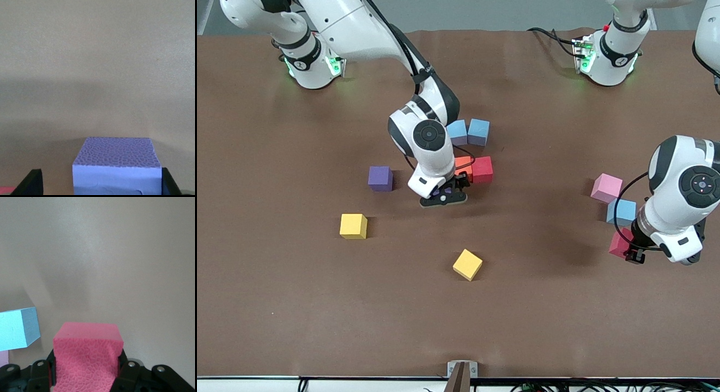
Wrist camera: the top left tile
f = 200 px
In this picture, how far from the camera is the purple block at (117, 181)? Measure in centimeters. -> I'd say 12.6 centimeters.
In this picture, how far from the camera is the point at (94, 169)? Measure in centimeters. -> I'd say 12.7 centimeters.
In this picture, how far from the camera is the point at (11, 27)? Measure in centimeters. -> I'd say 18.5 centimeters.
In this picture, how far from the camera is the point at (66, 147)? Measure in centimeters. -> I'd say 19.0 centimeters.
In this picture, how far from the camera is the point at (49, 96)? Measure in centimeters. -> I'd say 18.7 centimeters.
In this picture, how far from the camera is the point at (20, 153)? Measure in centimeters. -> I'd say 19.7 centimeters.
